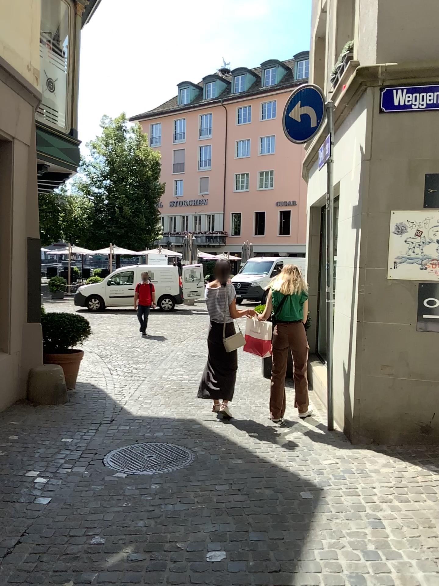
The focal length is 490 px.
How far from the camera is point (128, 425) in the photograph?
4734 millimetres

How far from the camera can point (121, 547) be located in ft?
8.34

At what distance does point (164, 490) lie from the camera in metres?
3.26

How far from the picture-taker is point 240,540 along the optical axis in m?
2.60

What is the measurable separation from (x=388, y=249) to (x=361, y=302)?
19.6 inches

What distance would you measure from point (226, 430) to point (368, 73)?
3.43 metres

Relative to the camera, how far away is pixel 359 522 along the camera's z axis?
2760mm

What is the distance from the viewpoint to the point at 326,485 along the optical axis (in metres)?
3.26

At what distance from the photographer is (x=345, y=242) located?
4.29m

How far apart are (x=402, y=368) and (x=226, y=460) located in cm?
167

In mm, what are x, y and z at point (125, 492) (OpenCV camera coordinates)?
(-628, 1332, 3223)

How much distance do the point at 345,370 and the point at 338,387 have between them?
0.24 meters

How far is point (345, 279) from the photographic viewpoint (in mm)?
4305

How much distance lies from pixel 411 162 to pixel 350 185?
0.53 metres

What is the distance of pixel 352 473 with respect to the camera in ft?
11.3

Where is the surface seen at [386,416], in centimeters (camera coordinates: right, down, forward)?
(142, 107, 416)

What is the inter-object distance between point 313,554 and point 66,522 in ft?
4.63

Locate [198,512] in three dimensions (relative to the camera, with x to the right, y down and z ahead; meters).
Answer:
(-0.13, 1.33, 2.93)
